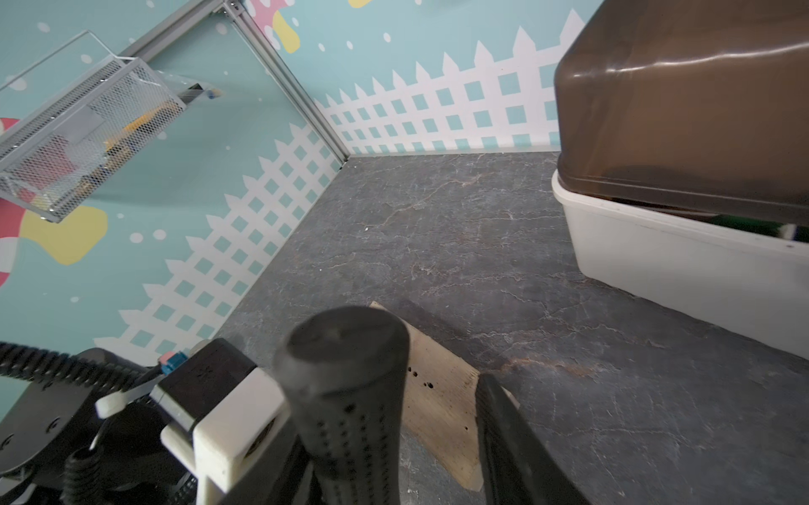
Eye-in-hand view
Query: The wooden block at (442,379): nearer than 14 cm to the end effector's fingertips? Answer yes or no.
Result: No
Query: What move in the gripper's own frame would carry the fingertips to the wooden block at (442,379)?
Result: Right: 3.9 cm / down: 15.2 cm / forward: 13.6 cm
